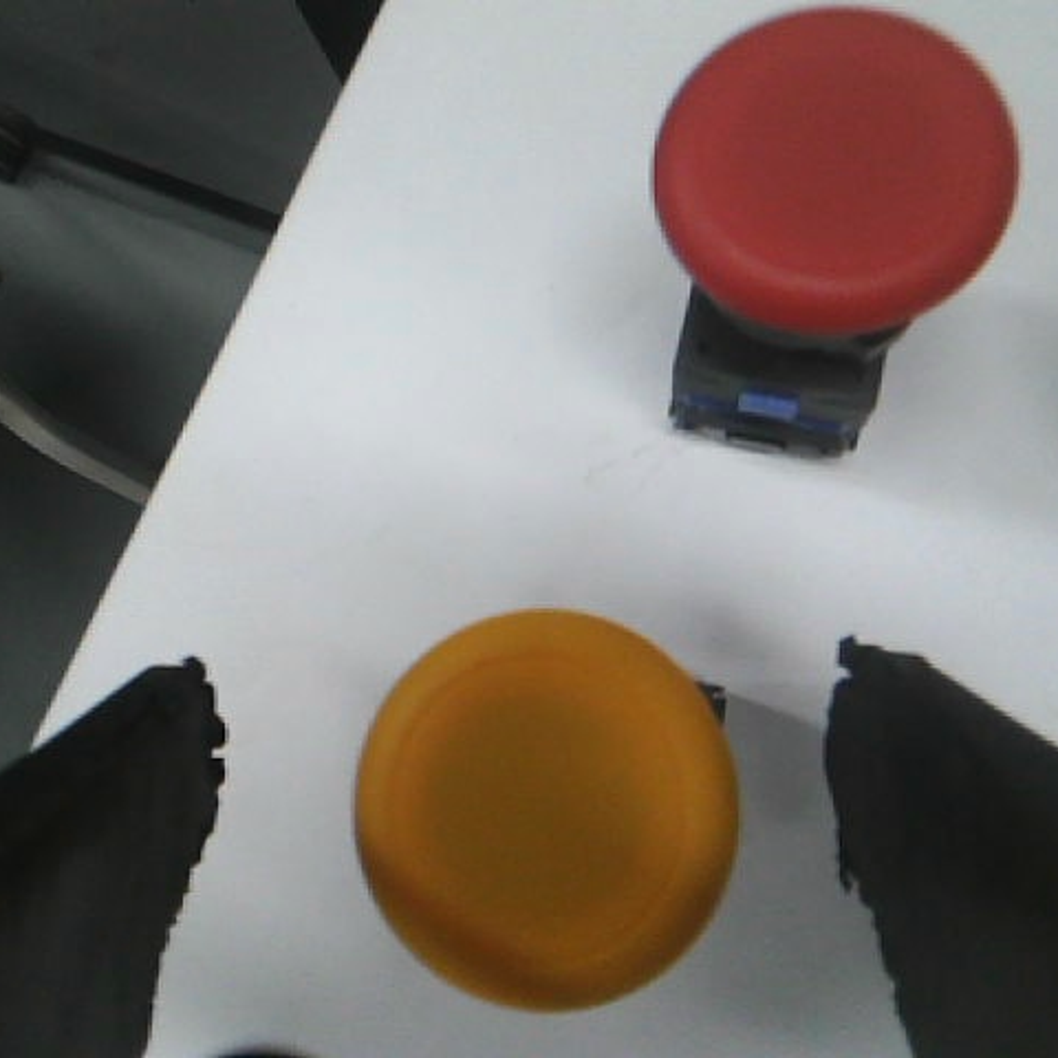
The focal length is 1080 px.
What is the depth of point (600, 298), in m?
0.20
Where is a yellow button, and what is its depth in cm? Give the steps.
Position in the image: (549, 792)
Edge pixels: (546, 611), (546, 1008)
Span in pixels = 1008 - 611 = 397 px
Actual span ≈ 3.7 cm
Distance = focal length × actual span / span in pixels = 1080 × 3.7 / 397 = 10.1 cm
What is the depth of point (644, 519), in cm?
18.6
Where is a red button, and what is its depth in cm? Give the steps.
Position in the image: (838, 148)
Edge pixels: (655, 171), (1017, 171)
Span in pixels = 1017 - 655 = 362 px
Actual span ≈ 3.7 cm
Distance = focal length × actual span / span in pixels = 1080 × 3.7 / 362 = 11.0 cm
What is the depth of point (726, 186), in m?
0.12
